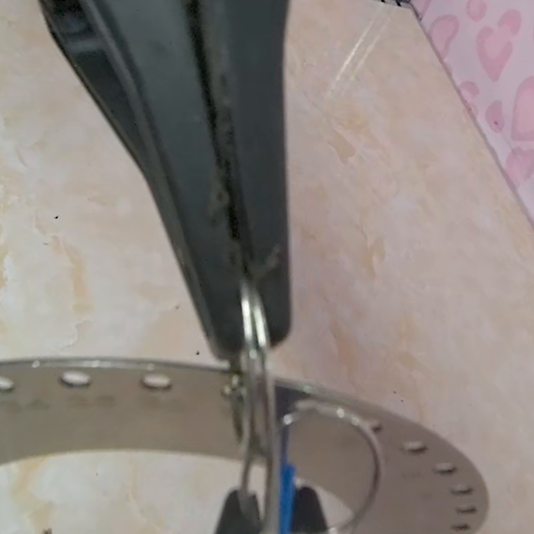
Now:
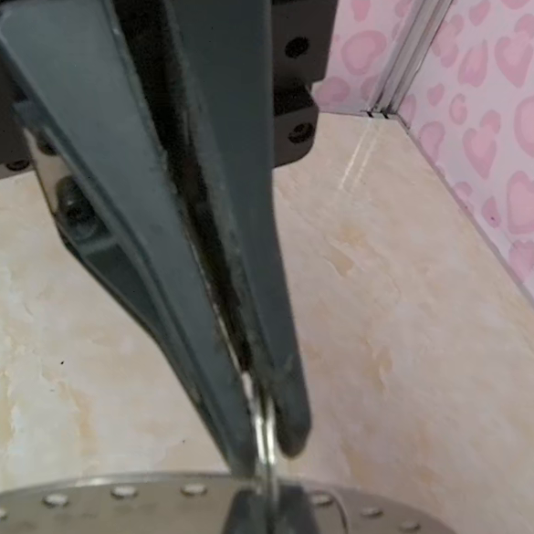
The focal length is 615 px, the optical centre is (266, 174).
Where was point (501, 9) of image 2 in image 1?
out of view
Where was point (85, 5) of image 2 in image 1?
moved
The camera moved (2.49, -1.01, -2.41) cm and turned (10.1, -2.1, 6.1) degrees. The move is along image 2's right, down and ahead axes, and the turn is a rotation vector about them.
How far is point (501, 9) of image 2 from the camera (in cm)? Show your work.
Match in image 1: out of view, so can't triangulate
Depth ≈ 78.9 cm
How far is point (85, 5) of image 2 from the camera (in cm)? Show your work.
Match in image 1: it moved, so can't triangulate
Depth ≈ 10.7 cm
